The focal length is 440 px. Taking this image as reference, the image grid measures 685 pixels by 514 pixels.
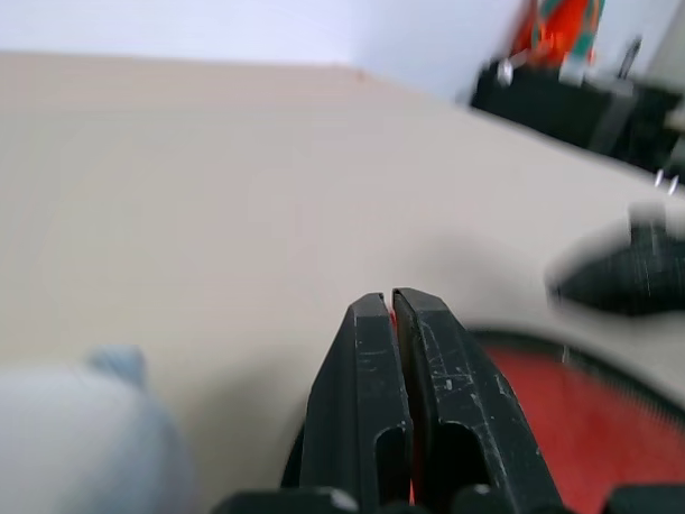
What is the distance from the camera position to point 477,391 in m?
0.065

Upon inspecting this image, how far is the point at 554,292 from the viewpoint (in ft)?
0.472

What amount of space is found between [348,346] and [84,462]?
0.100 meters

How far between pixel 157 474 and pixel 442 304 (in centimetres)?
10.1

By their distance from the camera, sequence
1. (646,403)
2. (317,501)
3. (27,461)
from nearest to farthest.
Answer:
(317,501), (27,461), (646,403)

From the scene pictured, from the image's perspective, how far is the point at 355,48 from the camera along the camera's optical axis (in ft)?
2.844

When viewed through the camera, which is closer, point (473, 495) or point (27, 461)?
point (473, 495)

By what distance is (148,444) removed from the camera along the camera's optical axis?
0.445 ft

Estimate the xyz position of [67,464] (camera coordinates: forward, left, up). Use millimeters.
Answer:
(124, 77, -58)

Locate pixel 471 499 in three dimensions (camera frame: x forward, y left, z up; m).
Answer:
(0.054, -0.016, -0.030)

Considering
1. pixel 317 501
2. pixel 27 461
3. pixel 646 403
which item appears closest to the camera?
pixel 317 501

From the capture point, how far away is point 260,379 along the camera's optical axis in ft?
0.551

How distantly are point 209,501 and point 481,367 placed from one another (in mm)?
100

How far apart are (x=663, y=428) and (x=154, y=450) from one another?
0.619 ft

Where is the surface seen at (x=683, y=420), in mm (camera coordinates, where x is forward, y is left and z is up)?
(176, -139, -67)

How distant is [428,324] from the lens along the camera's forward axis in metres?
0.079

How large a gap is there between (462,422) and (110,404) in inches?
4.92

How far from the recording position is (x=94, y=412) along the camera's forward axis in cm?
13.9

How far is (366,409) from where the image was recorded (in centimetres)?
6.2

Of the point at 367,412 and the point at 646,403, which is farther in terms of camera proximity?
the point at 646,403

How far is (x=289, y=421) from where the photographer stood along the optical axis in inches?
6.11
